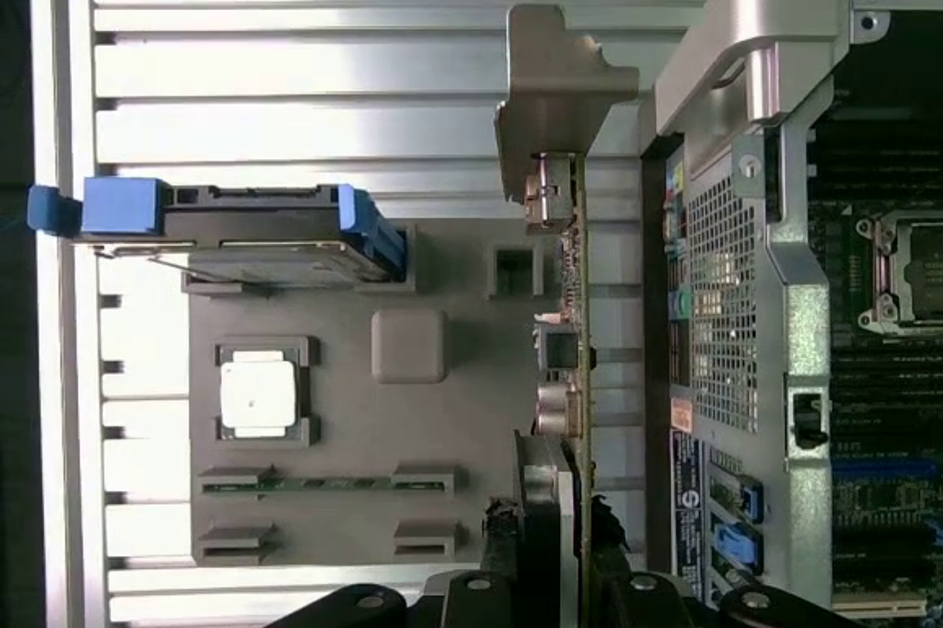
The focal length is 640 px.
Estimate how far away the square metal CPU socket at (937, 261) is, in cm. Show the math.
Physical size ~ 7.5 cm
Opposite edges: (936, 213), (941, 336)
Size in the image = sqrt((941 - 936)**2 + (336 - 213)**2) = 123 px
Distance = focal length * physical size / size in the image = 640 * 7.5 / 123 = 39.0 cm
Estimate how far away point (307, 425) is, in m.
0.372
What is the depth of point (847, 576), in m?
0.383
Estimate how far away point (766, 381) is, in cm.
24.7
